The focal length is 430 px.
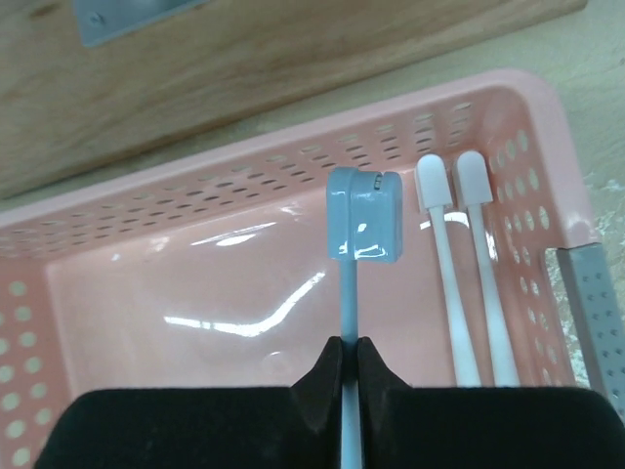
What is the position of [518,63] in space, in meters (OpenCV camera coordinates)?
(0.108, -0.090, 0.212)

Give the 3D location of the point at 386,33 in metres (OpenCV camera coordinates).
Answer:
(0.039, -0.105, 0.219)

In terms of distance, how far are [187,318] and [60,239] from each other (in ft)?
0.252

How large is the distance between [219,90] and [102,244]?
11.5cm

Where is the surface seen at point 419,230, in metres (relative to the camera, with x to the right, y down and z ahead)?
(0.057, -0.002, 0.222)

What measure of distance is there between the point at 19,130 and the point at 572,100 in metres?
0.317

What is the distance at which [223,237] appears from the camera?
0.250 m

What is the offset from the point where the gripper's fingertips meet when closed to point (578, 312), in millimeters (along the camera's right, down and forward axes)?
(77, -11, -11)

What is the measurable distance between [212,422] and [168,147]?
24.8cm

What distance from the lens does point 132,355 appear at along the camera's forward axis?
0.263 meters

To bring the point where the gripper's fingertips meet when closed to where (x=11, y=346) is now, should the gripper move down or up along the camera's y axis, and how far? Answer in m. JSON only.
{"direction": "down", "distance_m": 0.023}

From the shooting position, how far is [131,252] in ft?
0.866

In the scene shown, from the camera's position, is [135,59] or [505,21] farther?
[135,59]

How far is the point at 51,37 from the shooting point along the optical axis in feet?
0.880

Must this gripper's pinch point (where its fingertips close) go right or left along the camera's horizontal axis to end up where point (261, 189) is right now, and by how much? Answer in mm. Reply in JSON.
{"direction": "left", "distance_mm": 39}

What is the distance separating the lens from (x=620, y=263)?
0.649ft

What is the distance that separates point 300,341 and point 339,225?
128 mm

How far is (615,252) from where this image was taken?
19.9cm

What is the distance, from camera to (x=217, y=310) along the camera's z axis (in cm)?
25.0

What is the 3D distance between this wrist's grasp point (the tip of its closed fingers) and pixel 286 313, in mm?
99

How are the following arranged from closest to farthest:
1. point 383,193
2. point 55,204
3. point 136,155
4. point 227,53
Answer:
point 383,193 < point 55,204 < point 227,53 < point 136,155

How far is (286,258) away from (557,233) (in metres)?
0.143

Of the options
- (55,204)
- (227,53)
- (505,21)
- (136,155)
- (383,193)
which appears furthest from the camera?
(136,155)

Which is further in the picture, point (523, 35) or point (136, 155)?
point (136, 155)

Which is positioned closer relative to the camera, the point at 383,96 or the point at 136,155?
the point at 383,96

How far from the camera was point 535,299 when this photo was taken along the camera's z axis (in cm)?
17.8

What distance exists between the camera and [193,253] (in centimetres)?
25.4
